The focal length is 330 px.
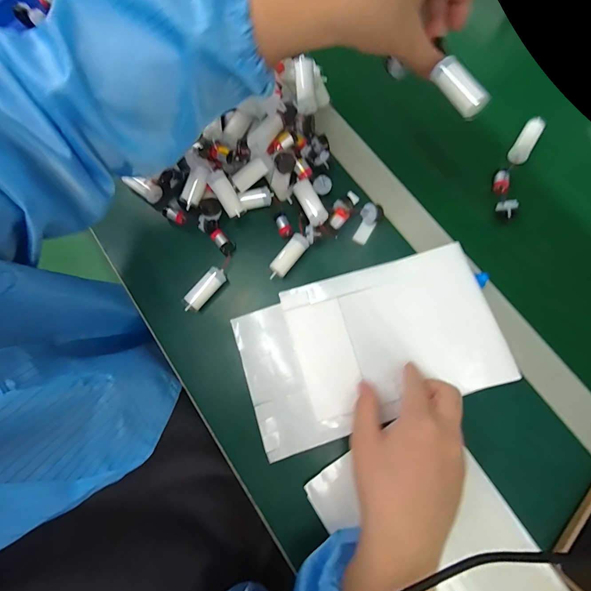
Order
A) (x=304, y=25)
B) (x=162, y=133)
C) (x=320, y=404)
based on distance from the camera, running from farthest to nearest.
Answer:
(x=320, y=404) > (x=162, y=133) > (x=304, y=25)

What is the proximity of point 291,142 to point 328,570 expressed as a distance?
0.39 meters

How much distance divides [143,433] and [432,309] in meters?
0.30

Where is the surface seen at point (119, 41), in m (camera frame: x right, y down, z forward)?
(-0.118, -0.171, 0.223)

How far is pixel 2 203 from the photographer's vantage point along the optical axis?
205 millimetres

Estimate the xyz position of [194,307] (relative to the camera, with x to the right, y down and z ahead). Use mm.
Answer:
(-110, 14, 360)

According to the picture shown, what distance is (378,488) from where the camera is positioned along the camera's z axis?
0.794 ft

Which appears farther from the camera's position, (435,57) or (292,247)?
(292,247)

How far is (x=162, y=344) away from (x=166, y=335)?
0.01m

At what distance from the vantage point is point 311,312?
14.20 inches

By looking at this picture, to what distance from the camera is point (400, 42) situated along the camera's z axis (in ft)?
0.84

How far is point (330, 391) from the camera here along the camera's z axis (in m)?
0.34

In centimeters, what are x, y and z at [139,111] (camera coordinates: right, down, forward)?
(-11.7, -13.8, 24.9)

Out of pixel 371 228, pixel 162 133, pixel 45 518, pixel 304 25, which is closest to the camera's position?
pixel 45 518

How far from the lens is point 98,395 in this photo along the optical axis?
228 mm

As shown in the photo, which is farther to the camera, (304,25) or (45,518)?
(304,25)

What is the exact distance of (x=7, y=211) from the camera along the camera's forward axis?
21.0 centimetres

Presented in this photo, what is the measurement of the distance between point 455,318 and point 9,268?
0.39m

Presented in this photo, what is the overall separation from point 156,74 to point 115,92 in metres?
0.03

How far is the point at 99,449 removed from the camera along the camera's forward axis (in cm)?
21.5

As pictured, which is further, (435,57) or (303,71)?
(303,71)

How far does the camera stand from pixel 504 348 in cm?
33.4

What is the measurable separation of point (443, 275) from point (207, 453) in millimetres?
302
